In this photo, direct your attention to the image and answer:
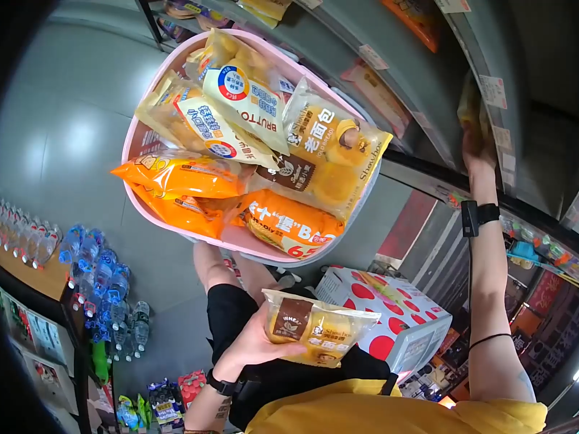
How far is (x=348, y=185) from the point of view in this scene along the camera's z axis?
0.329 metres

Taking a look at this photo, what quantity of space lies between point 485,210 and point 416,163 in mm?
423

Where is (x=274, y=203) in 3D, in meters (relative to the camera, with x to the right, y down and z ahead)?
(-0.022, -0.020, 0.334)

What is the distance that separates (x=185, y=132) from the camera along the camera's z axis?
25.8cm

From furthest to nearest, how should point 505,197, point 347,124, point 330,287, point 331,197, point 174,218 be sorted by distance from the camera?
point 330,287
point 505,197
point 331,197
point 347,124
point 174,218

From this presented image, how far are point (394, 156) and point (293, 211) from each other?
582 mm

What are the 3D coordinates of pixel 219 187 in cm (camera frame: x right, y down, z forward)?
(-7.1, -2.9, 21.4)

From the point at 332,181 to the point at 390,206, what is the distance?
5.407 ft

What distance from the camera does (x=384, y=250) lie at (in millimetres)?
2508

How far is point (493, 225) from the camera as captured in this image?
291mm

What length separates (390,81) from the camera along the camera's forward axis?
292 millimetres

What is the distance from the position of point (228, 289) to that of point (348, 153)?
465 millimetres

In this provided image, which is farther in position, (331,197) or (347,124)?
(331,197)

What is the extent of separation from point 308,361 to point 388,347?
84.0 centimetres

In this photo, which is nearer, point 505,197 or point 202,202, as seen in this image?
point 202,202

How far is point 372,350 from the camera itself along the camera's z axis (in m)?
0.966

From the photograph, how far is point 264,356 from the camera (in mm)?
305

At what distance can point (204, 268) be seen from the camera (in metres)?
0.617

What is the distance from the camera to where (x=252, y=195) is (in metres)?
0.325

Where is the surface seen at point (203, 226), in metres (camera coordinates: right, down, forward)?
(-0.087, 0.010, 0.213)

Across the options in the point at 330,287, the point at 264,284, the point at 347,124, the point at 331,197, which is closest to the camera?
the point at 347,124

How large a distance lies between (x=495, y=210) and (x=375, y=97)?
370 millimetres

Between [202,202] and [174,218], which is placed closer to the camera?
[174,218]
